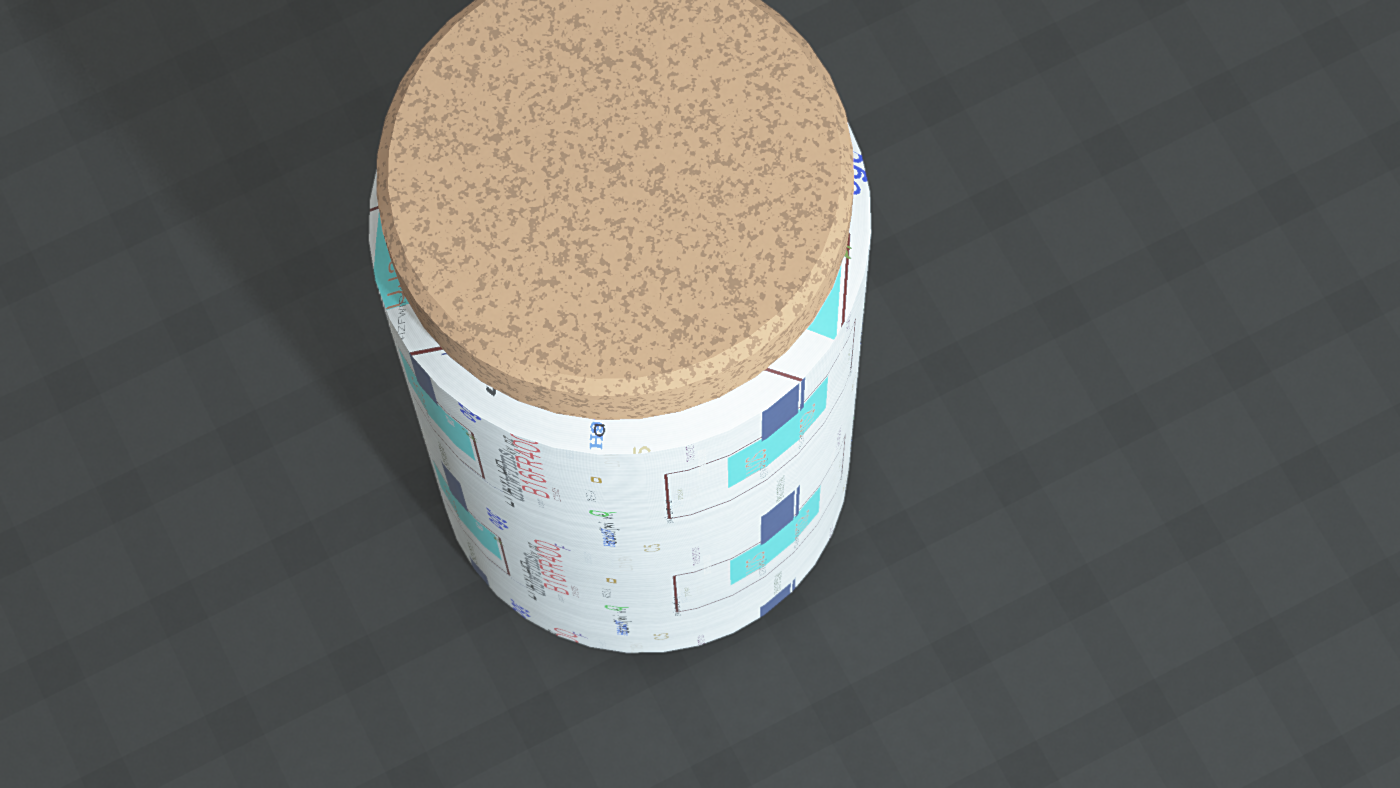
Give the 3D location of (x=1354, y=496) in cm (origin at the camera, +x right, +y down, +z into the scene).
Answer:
(12.7, 2.0, 61.1)

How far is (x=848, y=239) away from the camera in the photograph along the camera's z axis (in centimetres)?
49.2

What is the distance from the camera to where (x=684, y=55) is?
0.484m

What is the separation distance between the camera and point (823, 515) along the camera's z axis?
57.9cm

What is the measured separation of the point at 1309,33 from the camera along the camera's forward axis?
64.4 cm

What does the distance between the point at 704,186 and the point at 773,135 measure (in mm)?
13

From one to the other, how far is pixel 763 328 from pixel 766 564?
0.348 feet

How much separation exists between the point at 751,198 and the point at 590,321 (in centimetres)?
3.1

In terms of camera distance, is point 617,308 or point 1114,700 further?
point 1114,700

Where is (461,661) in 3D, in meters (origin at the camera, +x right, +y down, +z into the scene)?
(-0.046, 0.051, 0.602)

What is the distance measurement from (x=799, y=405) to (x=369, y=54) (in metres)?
0.184

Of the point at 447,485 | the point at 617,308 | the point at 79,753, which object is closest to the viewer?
the point at 617,308

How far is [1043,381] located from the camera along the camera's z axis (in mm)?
620

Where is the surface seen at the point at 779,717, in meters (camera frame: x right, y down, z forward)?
(0.015, 0.062, 0.598)

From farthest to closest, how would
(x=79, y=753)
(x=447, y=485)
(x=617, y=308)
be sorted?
(x=79, y=753)
(x=447, y=485)
(x=617, y=308)

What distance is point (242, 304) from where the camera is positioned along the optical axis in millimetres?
628

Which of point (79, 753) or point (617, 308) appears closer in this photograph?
point (617, 308)

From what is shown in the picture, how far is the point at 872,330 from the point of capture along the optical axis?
2.046 feet

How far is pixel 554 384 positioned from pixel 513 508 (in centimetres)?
6.3

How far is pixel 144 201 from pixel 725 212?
0.650 ft

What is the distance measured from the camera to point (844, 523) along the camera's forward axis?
2.003 ft

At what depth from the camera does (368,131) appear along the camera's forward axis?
64.0cm

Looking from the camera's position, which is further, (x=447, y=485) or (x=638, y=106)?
(x=447, y=485)
